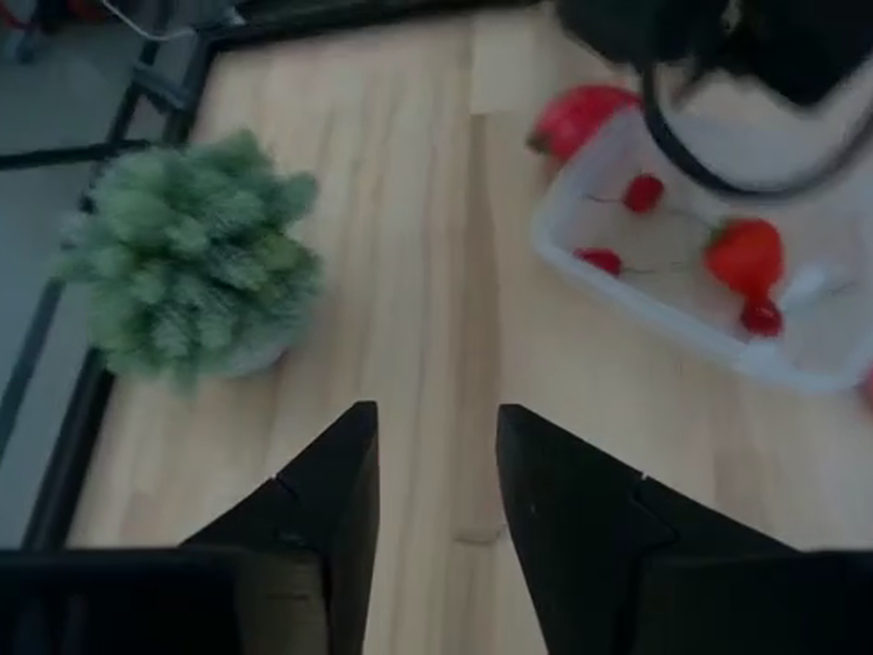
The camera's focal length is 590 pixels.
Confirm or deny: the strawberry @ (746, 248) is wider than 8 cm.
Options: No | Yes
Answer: No
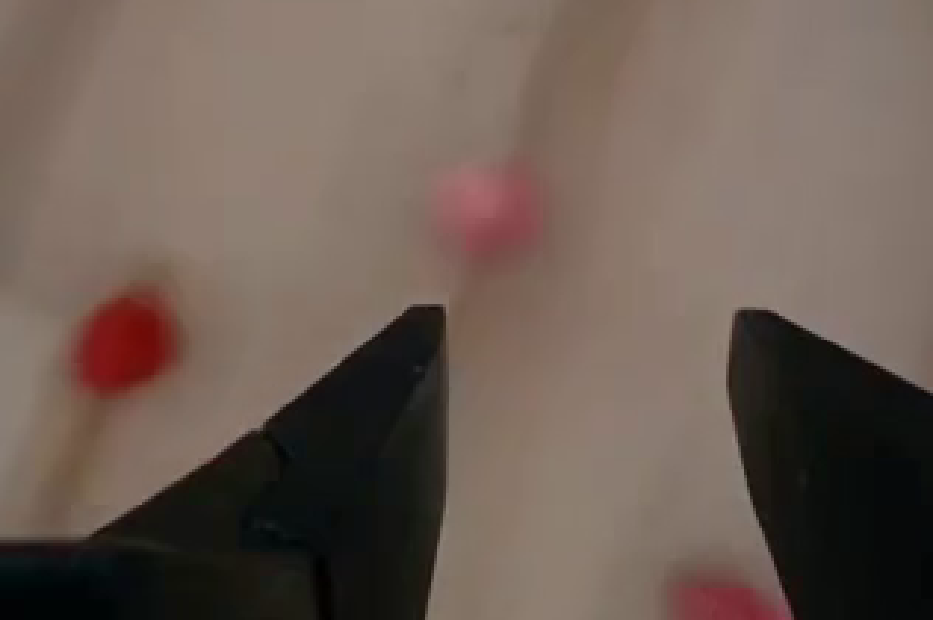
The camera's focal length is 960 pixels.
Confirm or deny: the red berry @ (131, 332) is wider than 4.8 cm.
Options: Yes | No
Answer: No
